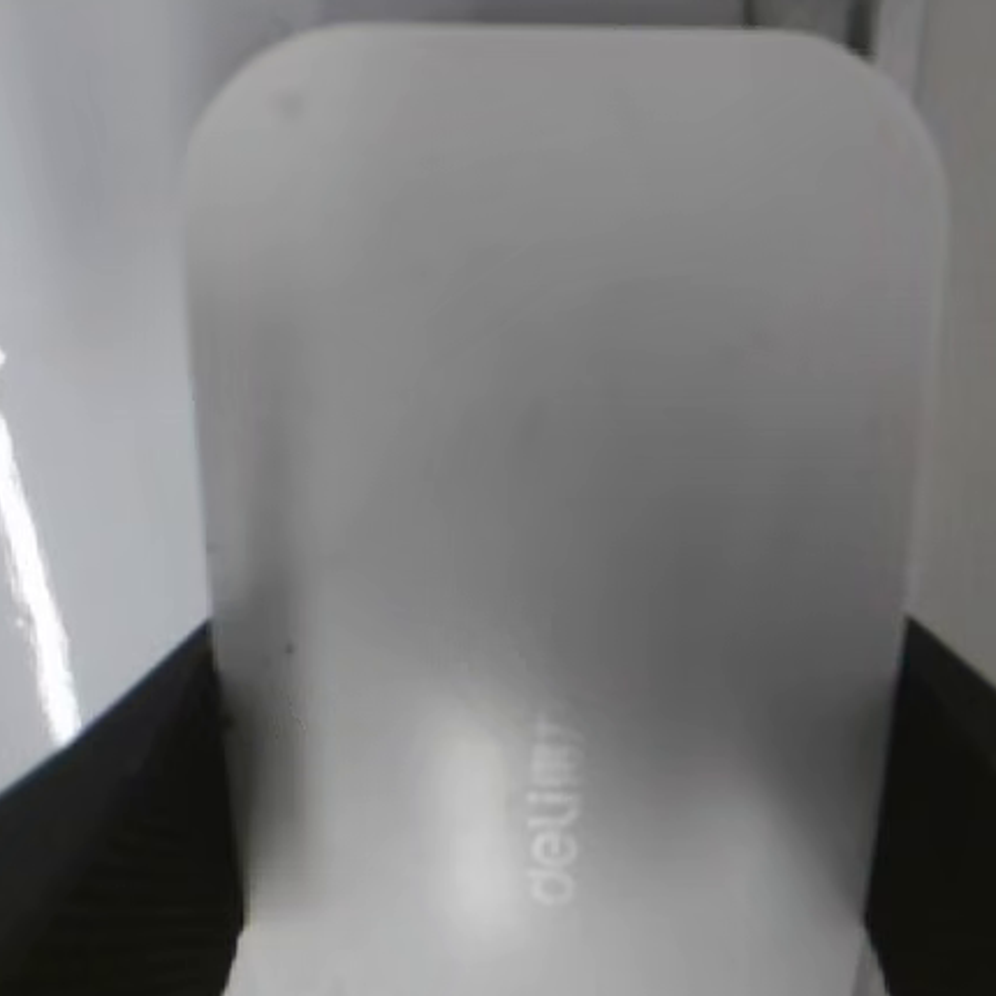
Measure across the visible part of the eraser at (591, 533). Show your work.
Physical size ≈ 6.1 cm
Edge pixels: (209, 533), (909, 533)
Size in the image = 909 - 209 = 700 px
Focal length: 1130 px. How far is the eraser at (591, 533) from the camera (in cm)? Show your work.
Distance = focal length * physical size / size in the image = 1130 * 6.1 / 700 = 9.8 cm
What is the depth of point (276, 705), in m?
0.103
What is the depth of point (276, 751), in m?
0.105
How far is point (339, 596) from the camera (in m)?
0.100
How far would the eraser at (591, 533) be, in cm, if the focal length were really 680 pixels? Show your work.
Distance = focal length * physical size / size in the image = 680 * 6.1 / 700 = 5.9 cm
